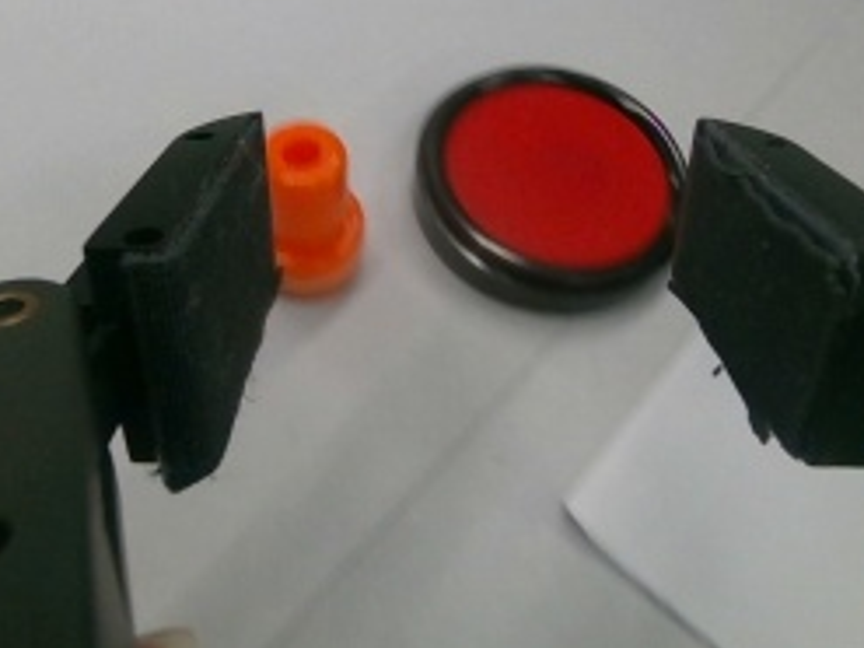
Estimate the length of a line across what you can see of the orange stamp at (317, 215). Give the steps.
Physical size ≈ 3.8 cm
Endpoints: (310, 125), (325, 296)
Size in the image = √((325 − 310)² + (296 − 125)²) = 172 px
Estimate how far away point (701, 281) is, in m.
0.106
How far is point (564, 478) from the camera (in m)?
0.152
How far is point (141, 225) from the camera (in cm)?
8.0
